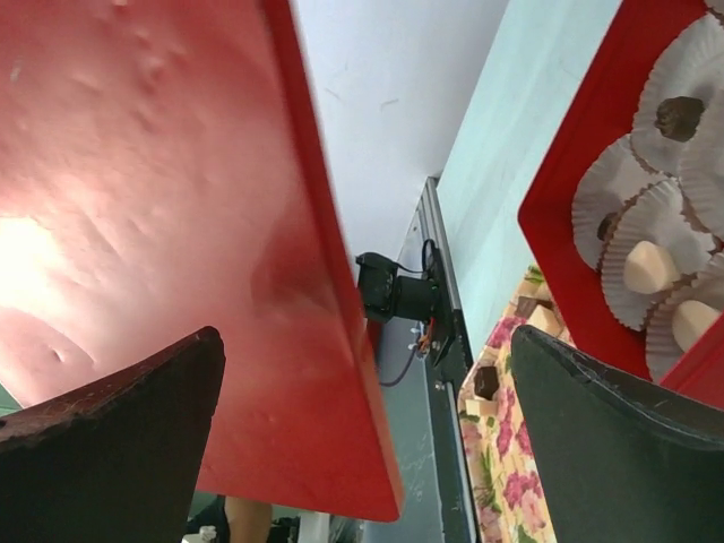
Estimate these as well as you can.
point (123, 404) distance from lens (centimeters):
9
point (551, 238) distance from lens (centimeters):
37
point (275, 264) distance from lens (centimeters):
14
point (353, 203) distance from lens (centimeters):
99
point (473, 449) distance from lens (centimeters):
50
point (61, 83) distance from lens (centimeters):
13
